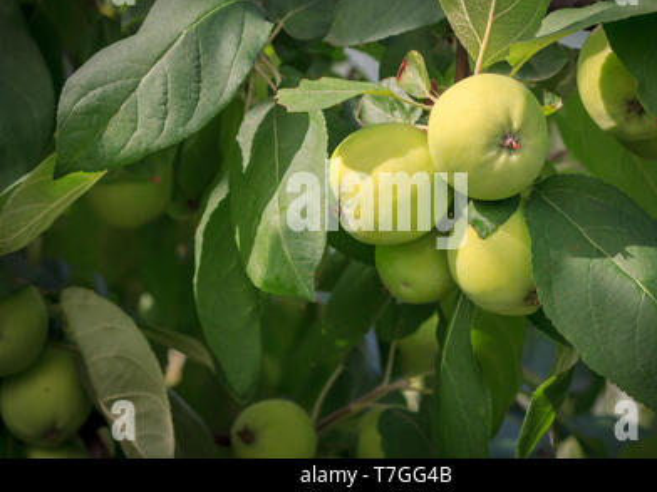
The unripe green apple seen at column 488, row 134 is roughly 0.041m across.
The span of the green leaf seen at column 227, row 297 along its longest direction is 0.078m.
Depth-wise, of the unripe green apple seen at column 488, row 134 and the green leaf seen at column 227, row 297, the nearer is the unripe green apple.
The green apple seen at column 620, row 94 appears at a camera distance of 0.459m.
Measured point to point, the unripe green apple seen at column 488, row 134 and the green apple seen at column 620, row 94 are 0.070m apart.
